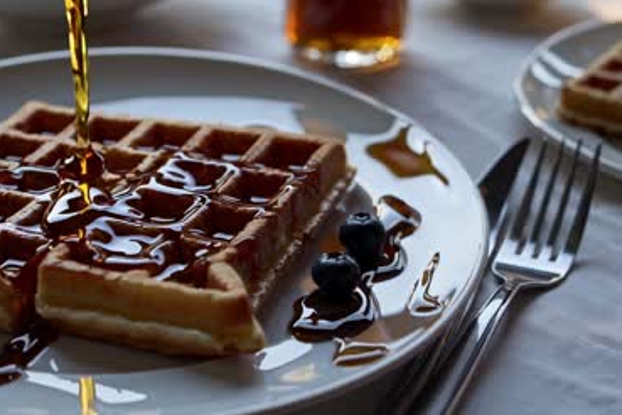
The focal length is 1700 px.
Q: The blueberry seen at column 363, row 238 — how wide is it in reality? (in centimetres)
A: 1.5cm
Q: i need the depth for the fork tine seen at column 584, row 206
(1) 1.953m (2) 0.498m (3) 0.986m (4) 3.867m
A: (2) 0.498m
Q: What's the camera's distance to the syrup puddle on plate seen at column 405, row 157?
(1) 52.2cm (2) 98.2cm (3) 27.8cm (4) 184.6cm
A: (1) 52.2cm
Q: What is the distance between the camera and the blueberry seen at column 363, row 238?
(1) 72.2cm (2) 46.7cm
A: (2) 46.7cm
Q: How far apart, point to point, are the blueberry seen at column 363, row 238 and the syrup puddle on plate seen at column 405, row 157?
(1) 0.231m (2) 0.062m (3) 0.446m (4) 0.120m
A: (2) 0.062m
